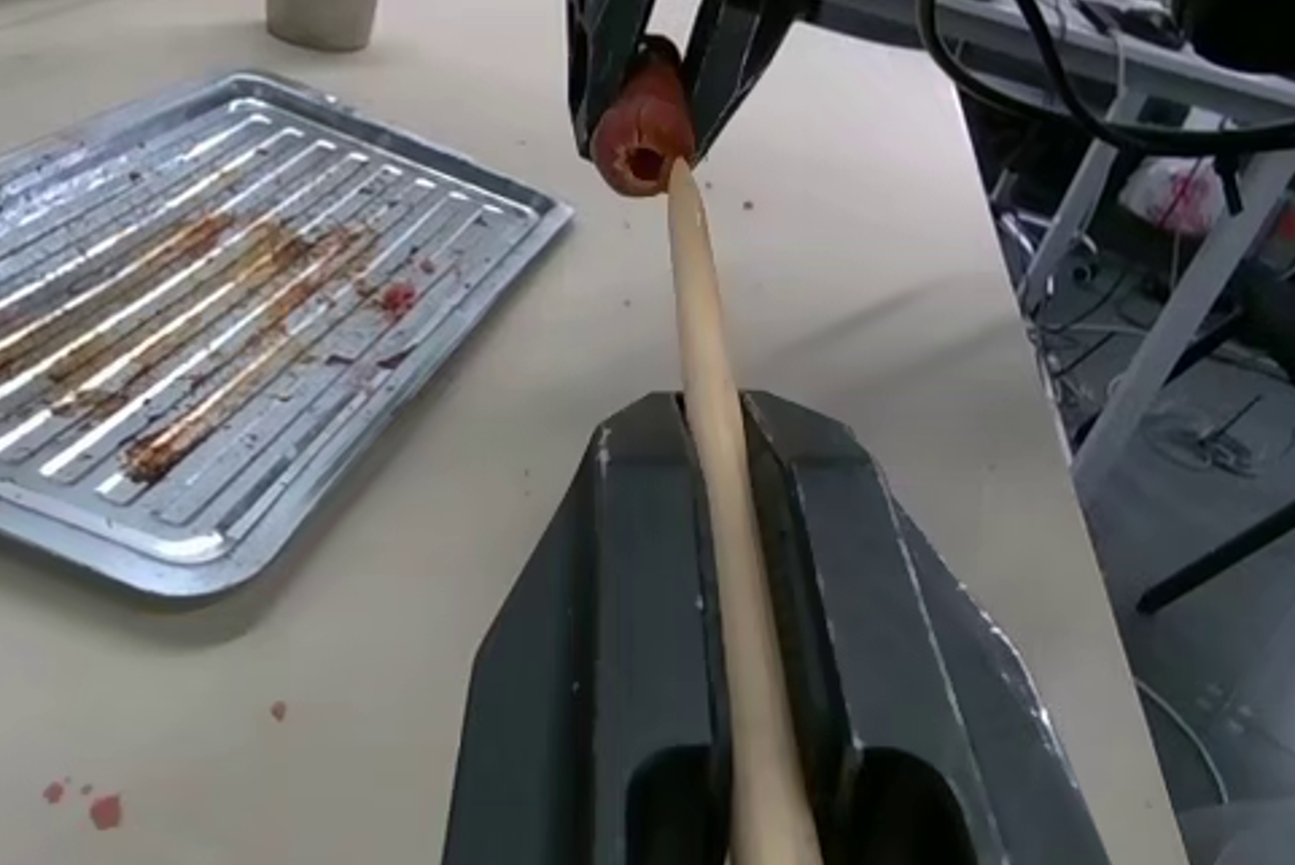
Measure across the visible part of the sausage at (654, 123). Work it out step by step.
True size ~ 1.5 cm
Opposite edges: (614, 100), (693, 146)
Apparent size = sqrt((693 - 614)**2 + (146 - 100)**2) = 91 px
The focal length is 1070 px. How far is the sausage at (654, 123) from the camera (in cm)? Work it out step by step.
Distance from the camera = focal length * true size / apparent size = 1070 * 1.5 / 91 = 17.6 cm
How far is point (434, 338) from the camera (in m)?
0.30
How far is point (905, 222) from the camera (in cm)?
47.4
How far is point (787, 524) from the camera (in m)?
0.07
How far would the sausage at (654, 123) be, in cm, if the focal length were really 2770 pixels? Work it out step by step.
Distance from the camera = focal length * true size / apparent size = 2770 * 1.5 / 91 = 45.7 cm
